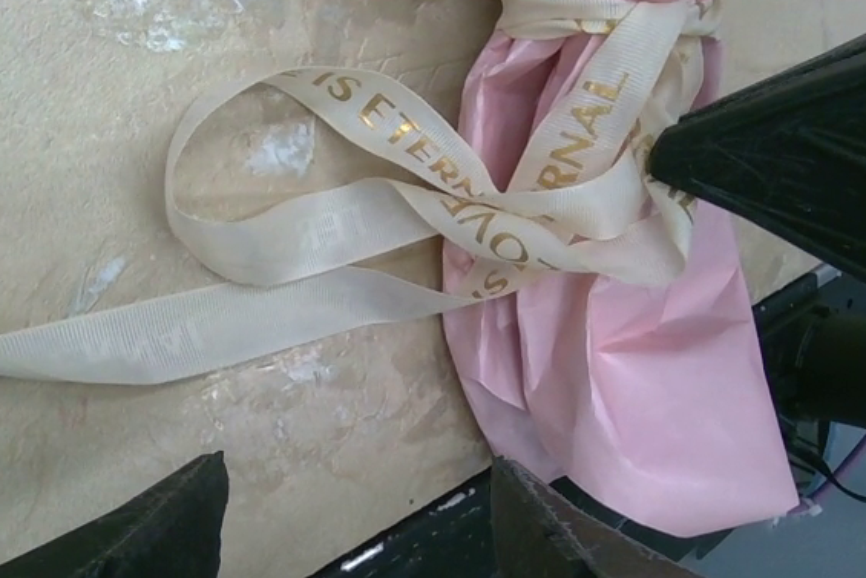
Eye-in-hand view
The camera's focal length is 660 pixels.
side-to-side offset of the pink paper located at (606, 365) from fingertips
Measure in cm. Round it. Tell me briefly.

Probably 8 cm right.

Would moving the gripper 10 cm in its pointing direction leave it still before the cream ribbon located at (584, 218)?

No.

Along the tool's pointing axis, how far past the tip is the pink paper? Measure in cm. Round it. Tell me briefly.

About 6 cm.

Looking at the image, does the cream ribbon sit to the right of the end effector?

Yes.

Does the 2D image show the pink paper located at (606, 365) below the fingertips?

No.

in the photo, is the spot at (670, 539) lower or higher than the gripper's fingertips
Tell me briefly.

In the photo, the spot at (670, 539) appears lower than the gripper's fingertips.

